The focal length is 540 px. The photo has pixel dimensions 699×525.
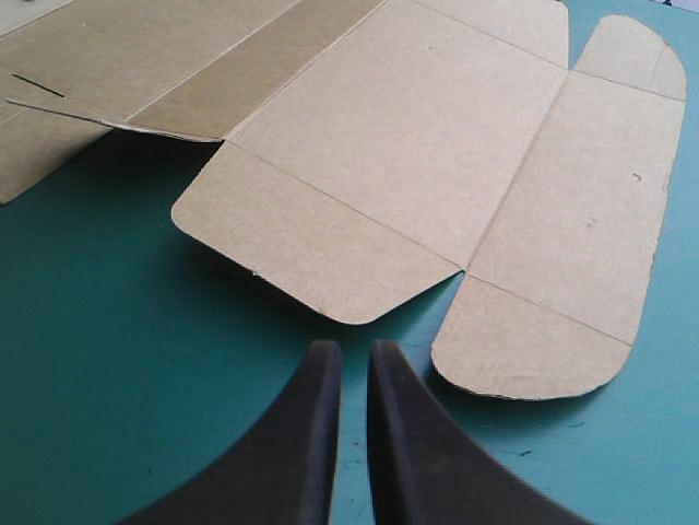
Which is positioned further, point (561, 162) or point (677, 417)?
point (561, 162)

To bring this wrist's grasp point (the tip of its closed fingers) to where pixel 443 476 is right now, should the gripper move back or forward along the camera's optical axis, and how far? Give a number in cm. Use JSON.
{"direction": "back", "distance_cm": 5.2}

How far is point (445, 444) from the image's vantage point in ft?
0.259

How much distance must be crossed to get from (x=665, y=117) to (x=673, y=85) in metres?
0.055

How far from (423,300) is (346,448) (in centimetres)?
9.4

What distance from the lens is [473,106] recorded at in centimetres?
42.5

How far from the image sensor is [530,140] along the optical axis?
1.372 feet

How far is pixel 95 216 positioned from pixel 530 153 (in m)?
0.309

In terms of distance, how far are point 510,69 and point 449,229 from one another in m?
0.205

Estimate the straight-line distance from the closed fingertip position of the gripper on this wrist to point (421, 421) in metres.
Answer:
0.039

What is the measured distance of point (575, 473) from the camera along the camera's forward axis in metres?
0.252

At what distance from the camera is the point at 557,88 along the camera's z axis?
46.9 cm

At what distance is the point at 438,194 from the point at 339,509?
19.9 cm

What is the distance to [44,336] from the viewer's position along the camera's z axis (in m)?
0.284

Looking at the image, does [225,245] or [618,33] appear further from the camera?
[618,33]

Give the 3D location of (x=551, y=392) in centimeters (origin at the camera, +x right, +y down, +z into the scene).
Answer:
(10.2, 7.8, 27.4)

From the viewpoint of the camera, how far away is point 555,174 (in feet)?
1.305

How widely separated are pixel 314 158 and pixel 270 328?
0.121 metres

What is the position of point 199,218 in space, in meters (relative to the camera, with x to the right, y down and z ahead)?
(-0.086, -0.011, 0.310)

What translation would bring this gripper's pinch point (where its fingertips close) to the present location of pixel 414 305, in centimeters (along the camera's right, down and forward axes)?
(3.6, 0.7, 18.2)

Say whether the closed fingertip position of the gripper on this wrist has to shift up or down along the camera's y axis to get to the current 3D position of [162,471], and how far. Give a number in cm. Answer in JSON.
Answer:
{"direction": "down", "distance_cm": 7.3}

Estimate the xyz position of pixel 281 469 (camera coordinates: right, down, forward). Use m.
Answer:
(-0.009, 0.030, 0.071)

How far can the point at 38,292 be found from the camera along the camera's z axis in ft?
0.990

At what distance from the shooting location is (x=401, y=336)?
0.959 feet

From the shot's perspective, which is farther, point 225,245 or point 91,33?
point 91,33
